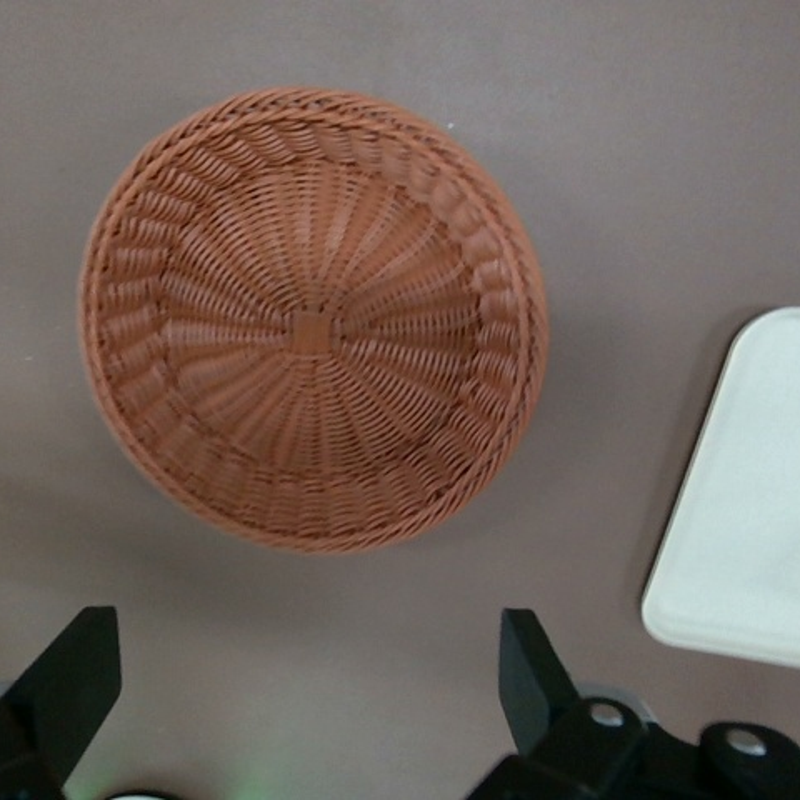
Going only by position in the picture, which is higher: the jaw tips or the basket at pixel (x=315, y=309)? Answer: The basket at pixel (x=315, y=309)
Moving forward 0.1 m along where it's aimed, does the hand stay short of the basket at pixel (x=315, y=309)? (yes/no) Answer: Yes
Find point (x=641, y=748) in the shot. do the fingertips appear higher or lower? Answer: Higher
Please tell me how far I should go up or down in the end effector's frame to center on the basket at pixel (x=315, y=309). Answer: 0.073 m up
